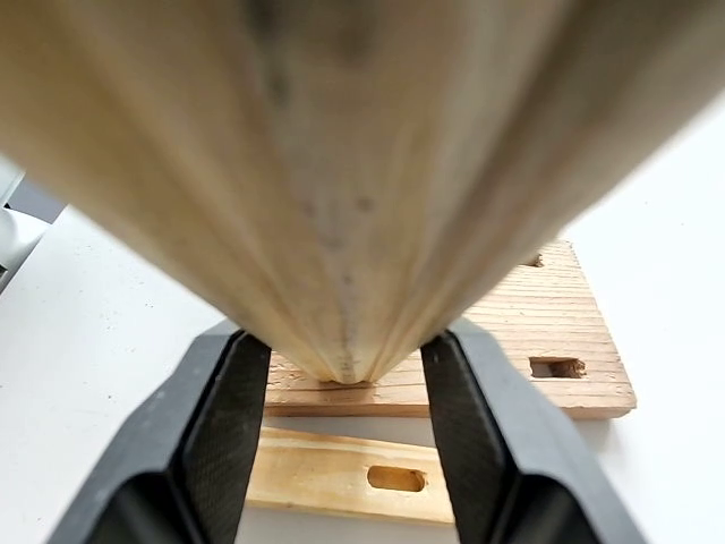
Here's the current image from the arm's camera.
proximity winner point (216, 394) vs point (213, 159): point (213, 159)
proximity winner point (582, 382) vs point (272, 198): point (272, 198)
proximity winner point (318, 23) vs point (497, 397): point (318, 23)
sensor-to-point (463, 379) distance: 7 cm
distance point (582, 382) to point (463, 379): 11 cm
